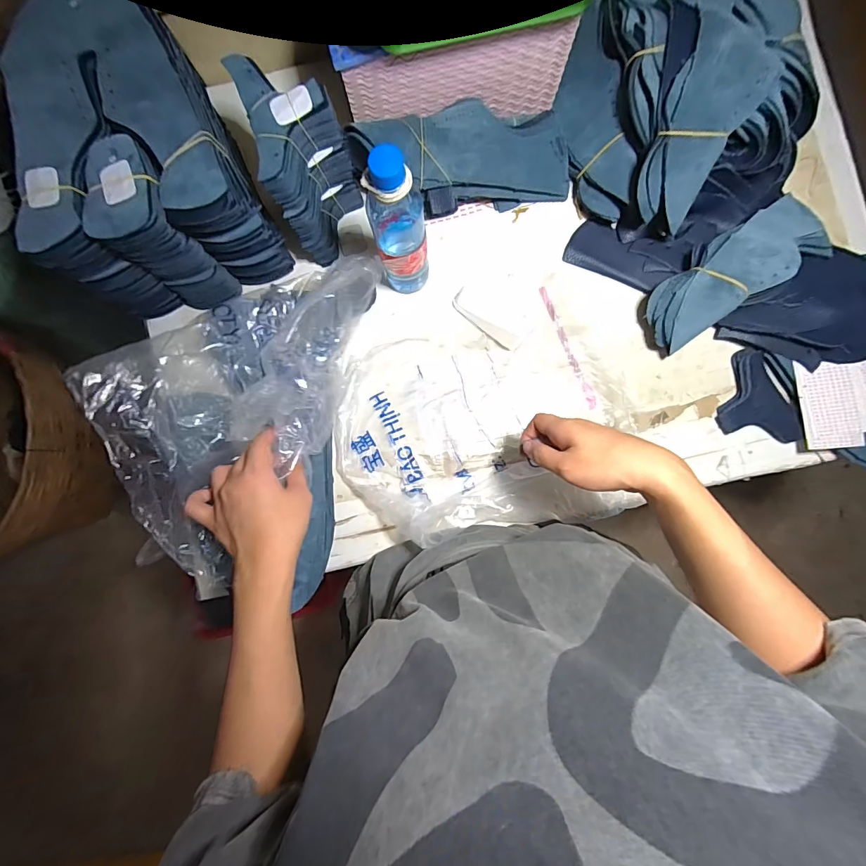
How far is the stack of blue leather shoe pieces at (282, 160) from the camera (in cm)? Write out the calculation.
Opposite edges: (251, 59), (314, 262)
Physical size ≈ 25.3 cm
Size in pixels = sqrt((314 - 251)^2 + (262 - 59)^2) = 213 px
Focal length ≈ 400 px
Depth = focal length * physical size / size in pixels = 400 * 25.3 / 213 = 47.5 cm
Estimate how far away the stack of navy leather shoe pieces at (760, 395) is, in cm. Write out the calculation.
Opposite edges: (776, 356), (776, 440)
Physical size ≈ 10.8 cm
Size in pixels = 440 - 356 = 84 px
Depth = focal length * physical size / size in pixels = 400 * 10.8 / 84 = 51.4 cm
